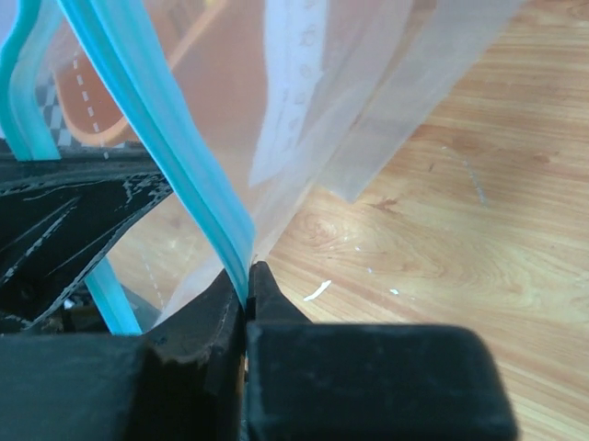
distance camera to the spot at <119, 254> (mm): 543
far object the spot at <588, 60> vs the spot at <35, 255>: spot at <588, 60>
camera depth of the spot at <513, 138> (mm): 287
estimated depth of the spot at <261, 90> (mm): 353
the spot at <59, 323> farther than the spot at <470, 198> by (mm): 161
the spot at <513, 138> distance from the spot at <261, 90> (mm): 203
